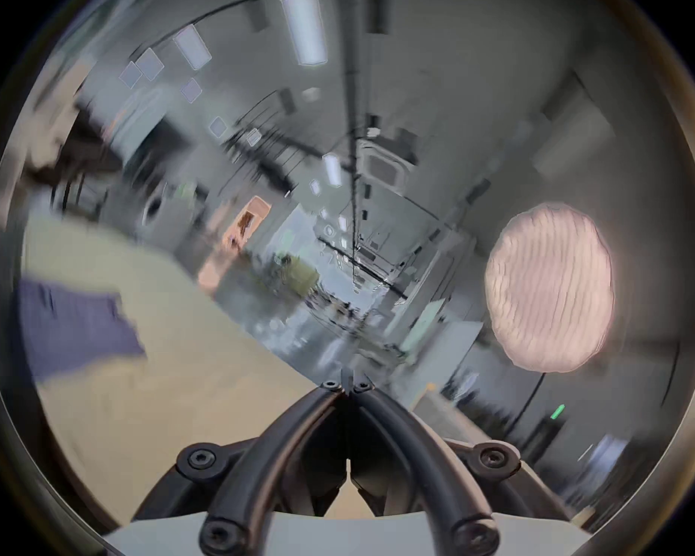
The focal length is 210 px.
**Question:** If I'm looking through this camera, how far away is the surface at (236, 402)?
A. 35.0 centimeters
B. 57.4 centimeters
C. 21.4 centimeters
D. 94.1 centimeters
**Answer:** B. 57.4 centimeters

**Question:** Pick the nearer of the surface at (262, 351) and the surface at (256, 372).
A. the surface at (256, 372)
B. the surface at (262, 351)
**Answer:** A. the surface at (256, 372)

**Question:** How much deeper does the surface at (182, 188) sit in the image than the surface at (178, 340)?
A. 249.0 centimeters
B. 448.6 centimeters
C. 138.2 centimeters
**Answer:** C. 138.2 centimeters

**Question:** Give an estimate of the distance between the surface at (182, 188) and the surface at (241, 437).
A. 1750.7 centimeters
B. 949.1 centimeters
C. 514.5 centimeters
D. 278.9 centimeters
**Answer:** D. 278.9 centimeters

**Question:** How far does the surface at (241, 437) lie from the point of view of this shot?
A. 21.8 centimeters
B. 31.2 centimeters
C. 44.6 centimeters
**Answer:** C. 44.6 centimeters

